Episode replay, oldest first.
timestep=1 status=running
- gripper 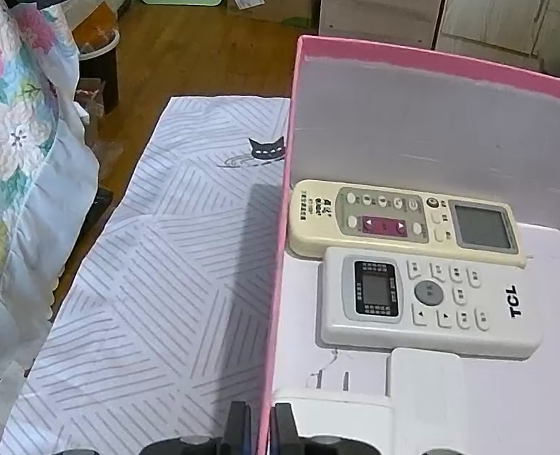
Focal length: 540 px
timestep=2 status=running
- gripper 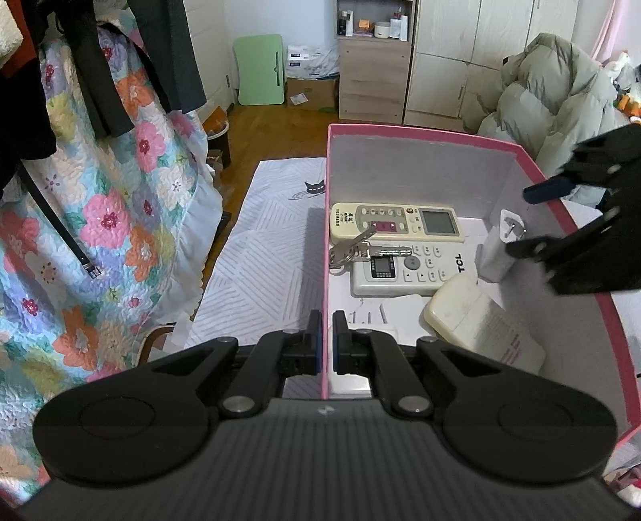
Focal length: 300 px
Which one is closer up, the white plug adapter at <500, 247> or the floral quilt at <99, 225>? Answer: The white plug adapter.
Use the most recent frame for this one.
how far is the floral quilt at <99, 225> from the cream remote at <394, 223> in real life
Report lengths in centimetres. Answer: 67.6 centimetres.
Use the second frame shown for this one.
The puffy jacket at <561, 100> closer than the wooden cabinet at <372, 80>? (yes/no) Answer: Yes.
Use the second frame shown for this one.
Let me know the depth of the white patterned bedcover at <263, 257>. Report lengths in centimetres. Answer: 29.1 centimetres.
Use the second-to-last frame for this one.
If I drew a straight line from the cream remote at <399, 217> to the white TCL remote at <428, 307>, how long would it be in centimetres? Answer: 6.3 centimetres.
